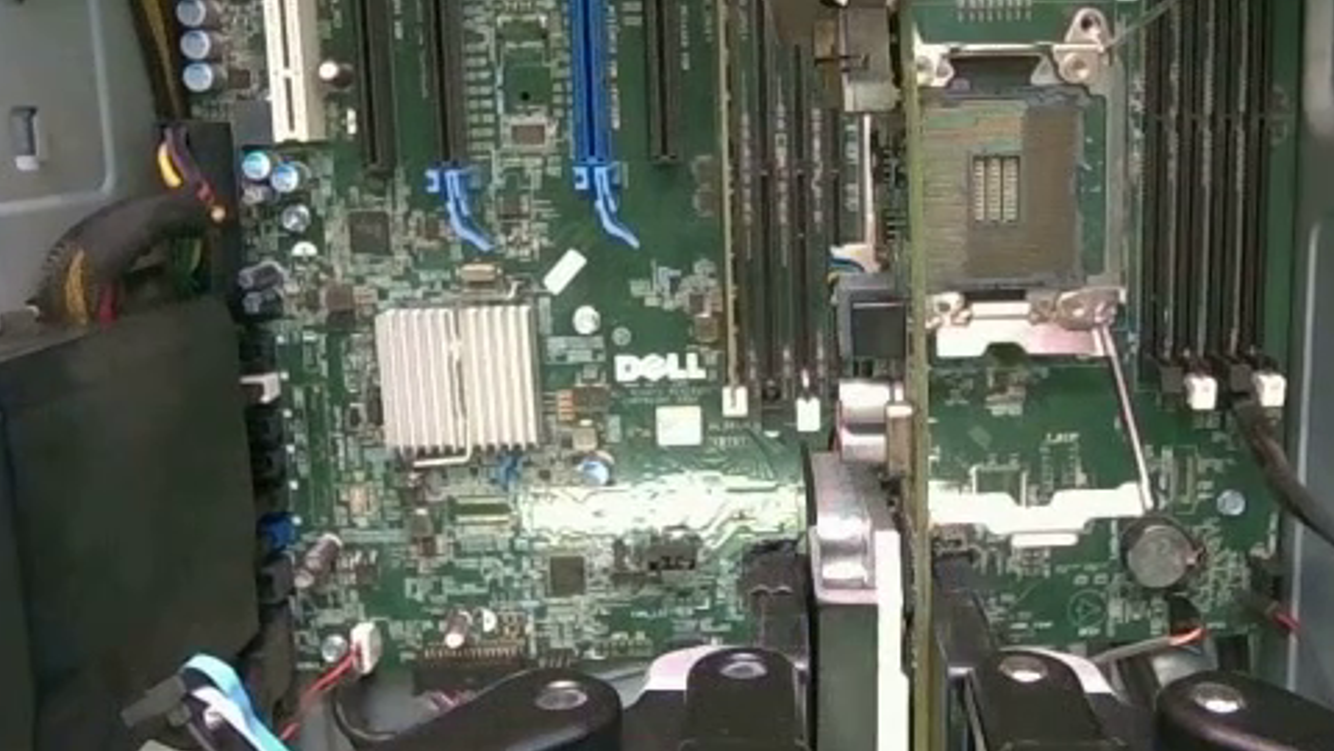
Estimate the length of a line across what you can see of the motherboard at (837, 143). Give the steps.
Physical size: about 30.3 cm
Edges: (242, 172), (1294, 122)
Size in pixels = sqrt((1294 - 242)^2 + (172 - 122)^2) = 1053 px
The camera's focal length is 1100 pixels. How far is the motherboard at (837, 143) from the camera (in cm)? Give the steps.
Depth = focal length * physical size / size in pixels = 1100 * 30.3 / 1053 = 31.7 cm
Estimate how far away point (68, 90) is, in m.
0.267
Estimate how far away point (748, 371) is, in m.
0.321
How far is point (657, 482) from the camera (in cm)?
32.8
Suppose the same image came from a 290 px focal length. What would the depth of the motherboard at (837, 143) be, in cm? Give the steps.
Depth = focal length * physical size / size in pixels = 290 * 30.3 / 1053 = 8.3 cm
